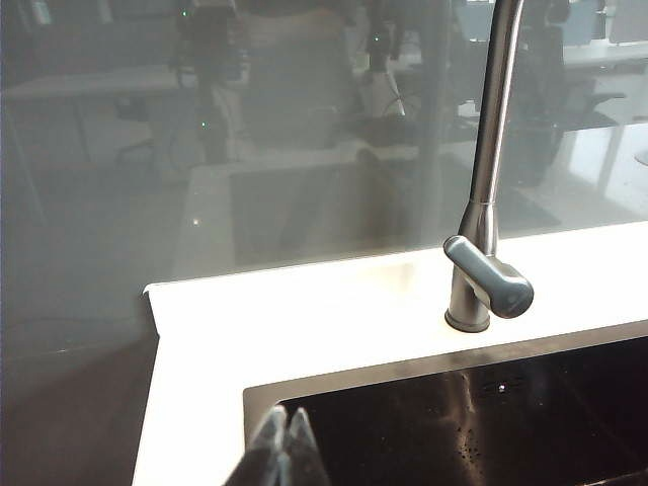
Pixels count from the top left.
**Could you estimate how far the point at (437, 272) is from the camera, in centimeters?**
Roughly 52.9 centimeters

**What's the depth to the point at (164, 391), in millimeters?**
Roughly 421 millimeters

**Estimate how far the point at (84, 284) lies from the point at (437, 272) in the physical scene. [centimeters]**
Roughly 37.8 centimeters

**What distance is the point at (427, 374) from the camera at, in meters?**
Roughly 0.422 meters

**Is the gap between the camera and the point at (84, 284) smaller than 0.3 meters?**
No

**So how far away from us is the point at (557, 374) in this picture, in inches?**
Roughly 17.9 inches

